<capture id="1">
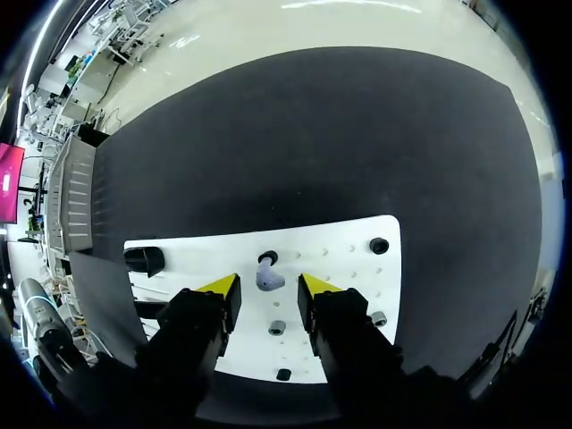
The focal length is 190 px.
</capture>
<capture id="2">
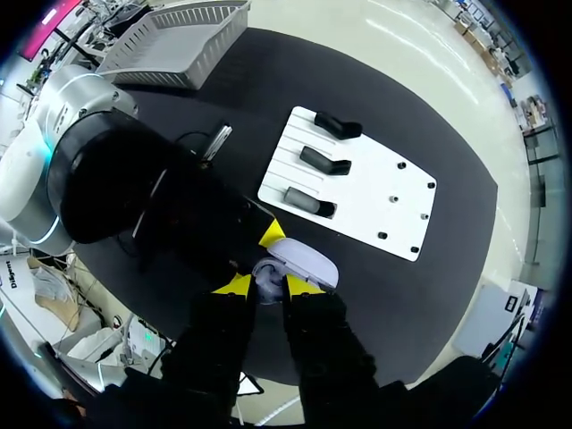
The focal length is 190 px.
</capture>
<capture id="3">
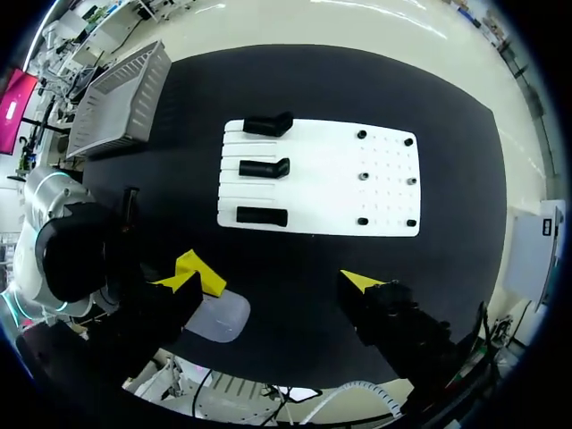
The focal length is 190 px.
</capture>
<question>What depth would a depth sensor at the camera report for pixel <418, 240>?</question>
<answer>227 mm</answer>
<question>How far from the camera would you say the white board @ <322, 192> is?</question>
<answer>242 mm</answer>
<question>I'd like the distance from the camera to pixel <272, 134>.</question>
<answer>234 mm</answer>
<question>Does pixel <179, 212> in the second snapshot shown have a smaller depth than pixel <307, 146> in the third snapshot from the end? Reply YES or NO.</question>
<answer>YES</answer>
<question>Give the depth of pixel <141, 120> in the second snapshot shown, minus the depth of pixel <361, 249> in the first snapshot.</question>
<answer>149 mm</answer>
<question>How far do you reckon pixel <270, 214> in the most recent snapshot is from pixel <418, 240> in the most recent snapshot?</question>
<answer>230 mm</answer>
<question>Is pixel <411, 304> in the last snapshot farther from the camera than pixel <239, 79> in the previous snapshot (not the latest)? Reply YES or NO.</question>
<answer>NO</answer>
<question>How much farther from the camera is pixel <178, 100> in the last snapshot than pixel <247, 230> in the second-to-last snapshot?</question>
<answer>160 mm</answer>
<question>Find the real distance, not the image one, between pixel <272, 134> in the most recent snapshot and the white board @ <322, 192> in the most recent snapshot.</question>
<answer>100 mm</answer>
